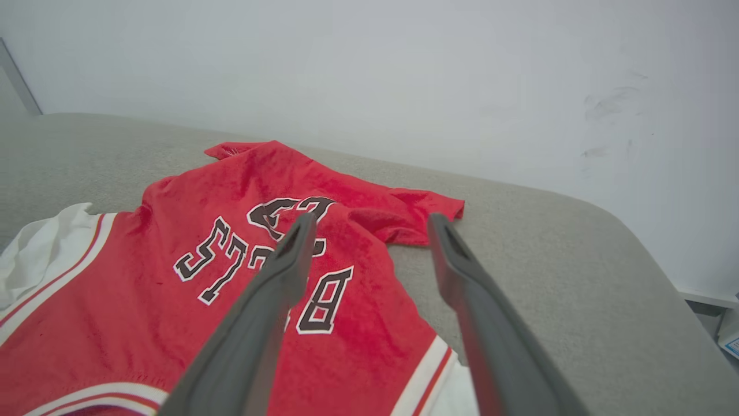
Camera-to-surface at (105, 197) range?
a: 59.2 centimeters
b: 31.4 centimeters
b
For the surface at (499, 325) and the surface at (160, 57), which is farther from the camera?
a: the surface at (160, 57)
b: the surface at (499, 325)
a
How far off is the surface at (503, 143) from whoever took this picture?
a: 121.2 centimeters
b: 56.1 centimeters
c: 26.0 centimeters
b
Which one is deeper in the image, the surface at (497, 89) or the surface at (650, 388)?
a: the surface at (650, 388)
b: the surface at (497, 89)
b
Determine the distance from the surface at (503, 143) to the surface at (105, 197).
a: 63.4 centimeters
b: 89.0 centimeters
a
Based on this photo, what's the distance between the surface at (499, 325) and the surface at (650, 388)?
a: 26.1 centimeters
b: 15.1 centimeters
a
How far from the camera would you say the surface at (315, 196) is?
a: 20.7 centimeters
b: 33.1 centimeters
b
